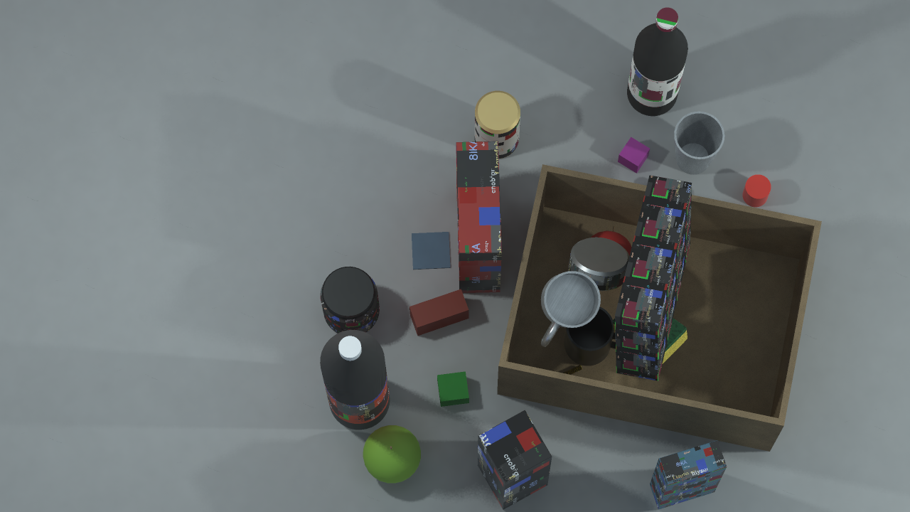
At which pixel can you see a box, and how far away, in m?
(478, 216), 3.533 m

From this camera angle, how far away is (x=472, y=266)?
358.1 centimetres

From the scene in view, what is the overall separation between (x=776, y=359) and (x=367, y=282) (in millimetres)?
605

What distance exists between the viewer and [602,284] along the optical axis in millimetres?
3586

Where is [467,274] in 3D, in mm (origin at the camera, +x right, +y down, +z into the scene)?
(18, 26, 3619)

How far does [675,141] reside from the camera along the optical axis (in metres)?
3.673

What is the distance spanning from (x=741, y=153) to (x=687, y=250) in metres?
0.240

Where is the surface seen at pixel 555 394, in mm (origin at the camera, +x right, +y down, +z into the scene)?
(142, 196, 3597)

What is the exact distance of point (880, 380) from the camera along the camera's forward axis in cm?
367.7

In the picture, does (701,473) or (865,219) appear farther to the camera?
(865,219)

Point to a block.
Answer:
[439,312]

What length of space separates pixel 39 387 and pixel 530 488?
727mm

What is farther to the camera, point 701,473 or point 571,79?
point 571,79

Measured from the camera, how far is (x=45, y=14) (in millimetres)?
3843

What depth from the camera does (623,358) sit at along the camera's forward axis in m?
3.488

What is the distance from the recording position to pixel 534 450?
3446 mm

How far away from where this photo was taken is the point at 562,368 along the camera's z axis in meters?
3.681

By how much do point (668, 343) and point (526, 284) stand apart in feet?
0.818
